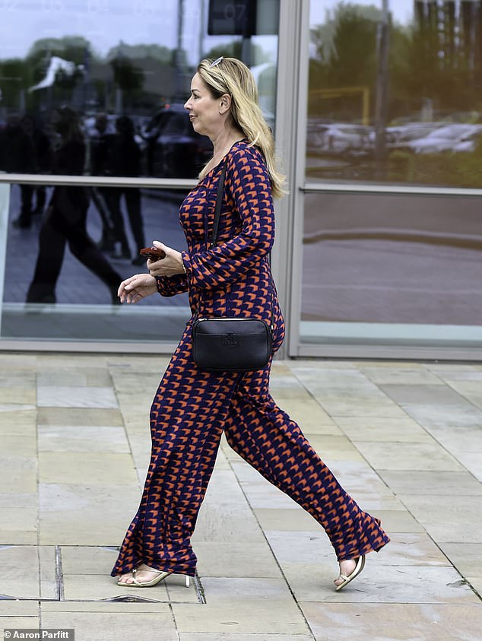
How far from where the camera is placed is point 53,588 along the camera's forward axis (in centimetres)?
402

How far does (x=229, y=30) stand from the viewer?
8.76 m

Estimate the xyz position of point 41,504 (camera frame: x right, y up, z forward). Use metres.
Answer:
(-0.89, -0.82, 5.03)

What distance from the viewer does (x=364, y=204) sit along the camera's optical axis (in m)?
9.03

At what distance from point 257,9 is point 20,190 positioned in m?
2.31

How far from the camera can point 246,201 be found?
150 inches

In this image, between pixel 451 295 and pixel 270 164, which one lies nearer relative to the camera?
pixel 270 164

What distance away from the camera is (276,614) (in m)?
3.90

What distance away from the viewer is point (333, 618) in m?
3.88

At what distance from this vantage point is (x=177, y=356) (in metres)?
4.00

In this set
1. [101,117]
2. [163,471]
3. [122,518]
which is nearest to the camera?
[163,471]

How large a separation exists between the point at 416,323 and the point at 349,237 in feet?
3.05

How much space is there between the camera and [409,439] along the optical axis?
6.50 metres

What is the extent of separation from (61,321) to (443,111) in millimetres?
3480

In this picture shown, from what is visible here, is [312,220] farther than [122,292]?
Yes

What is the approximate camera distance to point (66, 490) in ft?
17.3

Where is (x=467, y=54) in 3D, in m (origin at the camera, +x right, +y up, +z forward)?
(1.80, 2.12, 9.02)

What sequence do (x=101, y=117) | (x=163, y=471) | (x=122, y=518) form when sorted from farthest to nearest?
(x=101, y=117) > (x=122, y=518) > (x=163, y=471)

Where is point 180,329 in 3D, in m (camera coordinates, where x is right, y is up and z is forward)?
(-0.48, -0.07, 9.06)

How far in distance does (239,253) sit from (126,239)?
205 inches

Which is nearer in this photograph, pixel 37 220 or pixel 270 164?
pixel 270 164

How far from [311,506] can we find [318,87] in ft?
17.7

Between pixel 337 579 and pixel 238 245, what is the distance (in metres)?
1.32
